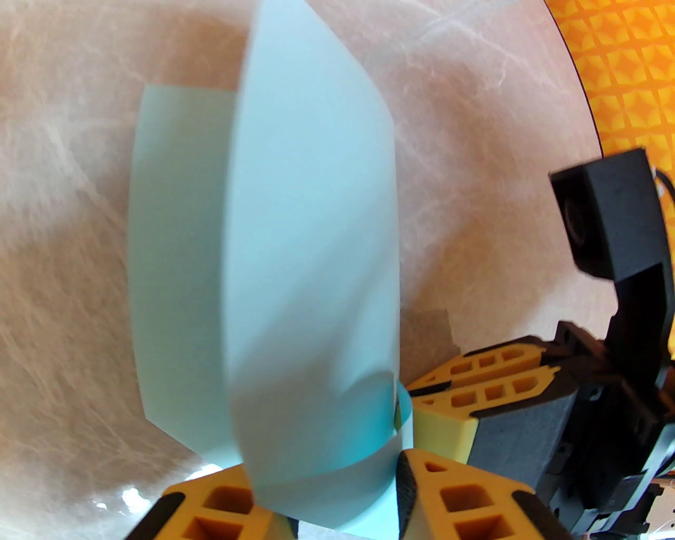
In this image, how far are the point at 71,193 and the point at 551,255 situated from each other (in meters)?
0.29

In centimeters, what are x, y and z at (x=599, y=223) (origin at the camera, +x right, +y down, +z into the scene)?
(8.4, -1.9, 8.9)

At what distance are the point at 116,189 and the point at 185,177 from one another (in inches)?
0.85

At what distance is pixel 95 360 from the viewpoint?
8.1 centimetres

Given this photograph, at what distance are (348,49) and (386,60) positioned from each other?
0.02m

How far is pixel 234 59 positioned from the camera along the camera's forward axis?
10.0cm

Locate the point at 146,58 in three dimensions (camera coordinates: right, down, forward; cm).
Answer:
(-6.2, -7.3, 8.3)

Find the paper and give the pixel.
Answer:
(311, 211)

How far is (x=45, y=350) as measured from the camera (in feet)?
0.23

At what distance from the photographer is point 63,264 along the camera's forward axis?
7.5 centimetres

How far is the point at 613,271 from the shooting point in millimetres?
87

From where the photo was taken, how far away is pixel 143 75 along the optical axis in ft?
0.27

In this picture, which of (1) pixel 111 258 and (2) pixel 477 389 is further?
(2) pixel 477 389

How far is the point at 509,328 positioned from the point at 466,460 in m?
0.11

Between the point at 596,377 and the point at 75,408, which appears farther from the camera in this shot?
the point at 596,377

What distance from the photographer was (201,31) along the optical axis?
9.2 cm

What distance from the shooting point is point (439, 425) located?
0.11 meters

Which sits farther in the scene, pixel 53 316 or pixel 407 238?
pixel 407 238
